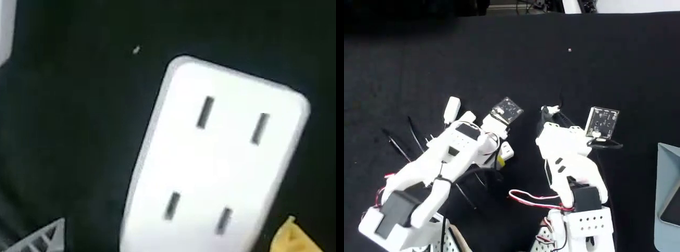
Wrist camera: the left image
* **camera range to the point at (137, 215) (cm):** 11.4
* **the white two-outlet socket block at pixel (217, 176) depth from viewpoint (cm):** 11.3
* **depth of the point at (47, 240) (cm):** 11.3
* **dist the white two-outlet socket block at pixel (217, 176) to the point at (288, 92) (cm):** 2.4
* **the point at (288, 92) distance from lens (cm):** 11.2
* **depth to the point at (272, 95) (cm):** 11.2
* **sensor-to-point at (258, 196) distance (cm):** 11.5
